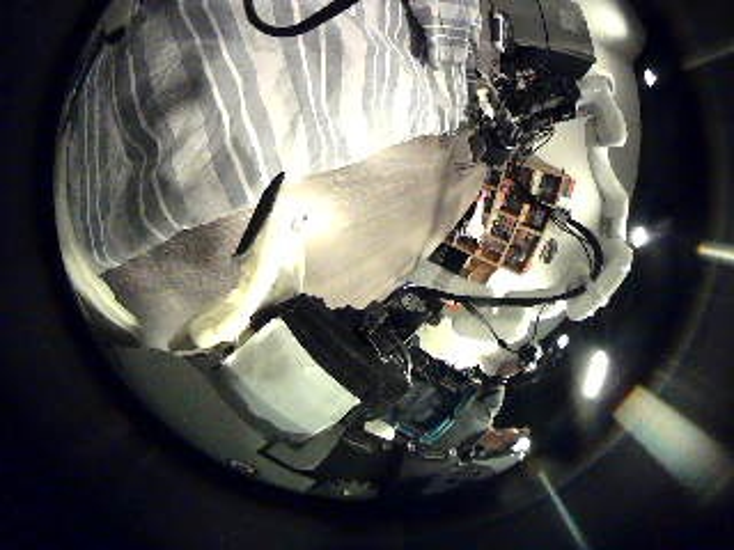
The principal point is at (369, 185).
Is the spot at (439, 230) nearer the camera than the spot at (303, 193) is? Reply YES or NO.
NO
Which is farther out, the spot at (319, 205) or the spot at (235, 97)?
The spot at (319, 205) is further.
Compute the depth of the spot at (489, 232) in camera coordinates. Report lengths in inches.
It's about 80.6 inches away.
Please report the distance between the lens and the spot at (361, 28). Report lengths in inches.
Looks like 4.4 inches.
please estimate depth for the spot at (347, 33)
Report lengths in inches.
I'd say 4.2 inches.
